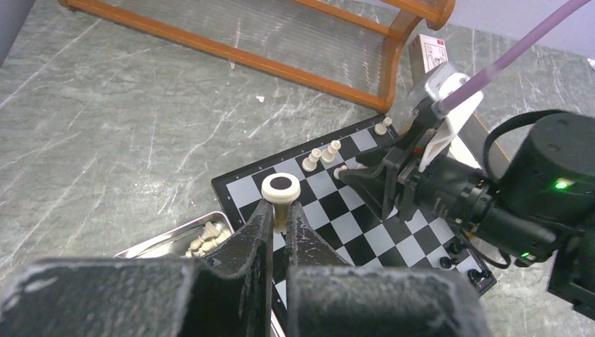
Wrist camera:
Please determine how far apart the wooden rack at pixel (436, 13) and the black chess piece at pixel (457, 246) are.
Estimated: 299 millimetres.

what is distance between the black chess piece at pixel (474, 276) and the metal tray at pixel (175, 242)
Looks like 375 millimetres.

